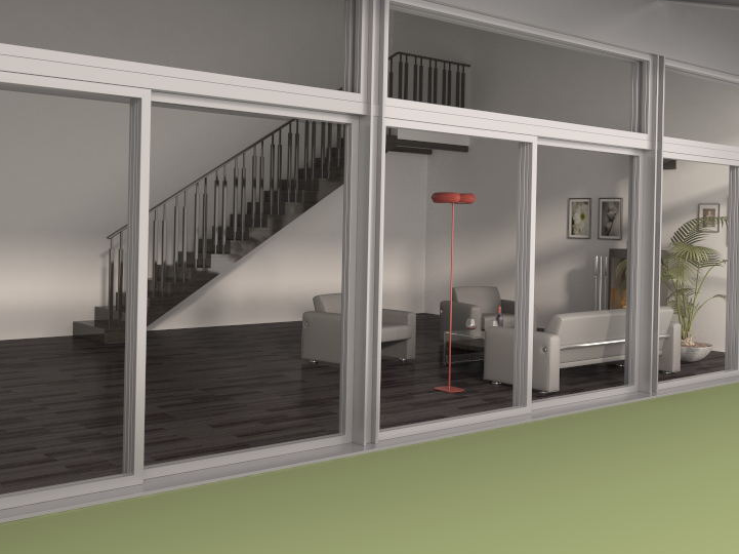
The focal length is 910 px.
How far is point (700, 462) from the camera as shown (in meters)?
5.83

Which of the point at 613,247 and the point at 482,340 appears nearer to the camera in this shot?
the point at 482,340

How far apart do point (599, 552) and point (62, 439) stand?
149 inches

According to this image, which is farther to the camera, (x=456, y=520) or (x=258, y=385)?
(x=258, y=385)

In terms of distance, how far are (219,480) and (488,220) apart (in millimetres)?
9509

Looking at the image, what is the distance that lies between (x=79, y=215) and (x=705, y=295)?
7.99m

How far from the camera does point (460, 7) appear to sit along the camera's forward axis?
6.45m

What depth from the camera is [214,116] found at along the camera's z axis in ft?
42.1

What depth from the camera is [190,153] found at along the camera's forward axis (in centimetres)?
1264

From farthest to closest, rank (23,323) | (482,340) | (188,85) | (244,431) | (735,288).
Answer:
(23,323), (482,340), (735,288), (244,431), (188,85)

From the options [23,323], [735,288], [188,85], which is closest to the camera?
[188,85]

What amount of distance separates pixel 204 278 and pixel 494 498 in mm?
7402

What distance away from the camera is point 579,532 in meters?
4.49

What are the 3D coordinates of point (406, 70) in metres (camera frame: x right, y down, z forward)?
(0.56, -3.14, 13.65)

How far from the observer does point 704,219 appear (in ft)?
33.6

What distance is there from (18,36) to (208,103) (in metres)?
7.96

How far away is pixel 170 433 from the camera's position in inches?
257

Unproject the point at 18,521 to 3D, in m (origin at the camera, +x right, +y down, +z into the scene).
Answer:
(-1.71, 1.19, 4.65)

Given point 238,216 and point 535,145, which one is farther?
point 238,216

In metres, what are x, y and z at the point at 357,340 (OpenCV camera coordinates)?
(-0.08, 0.42, 6.15)

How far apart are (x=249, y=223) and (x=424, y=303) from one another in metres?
3.99

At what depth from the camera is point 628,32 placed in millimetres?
7651

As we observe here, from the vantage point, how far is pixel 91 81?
488cm
